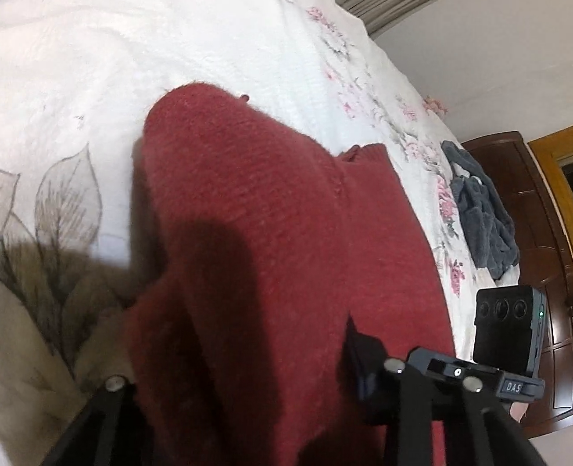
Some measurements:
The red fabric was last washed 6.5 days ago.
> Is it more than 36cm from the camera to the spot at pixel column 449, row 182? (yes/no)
yes
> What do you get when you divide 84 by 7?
12
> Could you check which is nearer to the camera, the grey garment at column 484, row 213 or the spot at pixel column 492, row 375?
spot at pixel column 492, row 375
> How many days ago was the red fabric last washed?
It was last washed 6.5 days ago.
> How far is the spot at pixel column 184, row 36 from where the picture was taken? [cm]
17.7
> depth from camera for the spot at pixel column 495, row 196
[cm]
87.3
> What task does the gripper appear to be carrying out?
Handling or folding cloth
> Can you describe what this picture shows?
A gripper with dark fingers is over a bunched dark red cloth lying on a pale, floral-patterned sheet, with a grey cloth and dark brown wood in the background.
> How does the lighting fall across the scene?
Bright in places, with dark shadows
